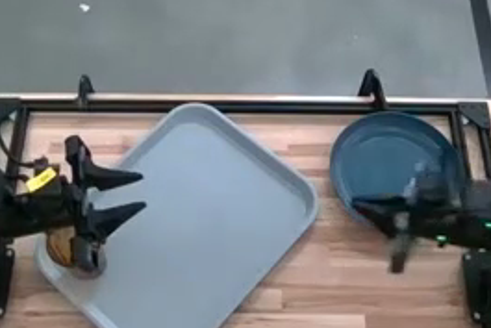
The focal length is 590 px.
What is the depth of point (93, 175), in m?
0.77
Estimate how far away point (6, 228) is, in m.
0.76
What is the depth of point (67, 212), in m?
0.75
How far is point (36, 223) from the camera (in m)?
0.76
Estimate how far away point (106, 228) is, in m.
0.78
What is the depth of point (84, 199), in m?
0.78
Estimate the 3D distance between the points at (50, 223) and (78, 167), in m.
0.09
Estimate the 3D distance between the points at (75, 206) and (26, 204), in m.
0.06
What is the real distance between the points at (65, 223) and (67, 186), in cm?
4.8
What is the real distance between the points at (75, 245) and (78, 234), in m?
0.01
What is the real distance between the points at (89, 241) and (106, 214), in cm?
4.2
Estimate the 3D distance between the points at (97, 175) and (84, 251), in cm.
10.8
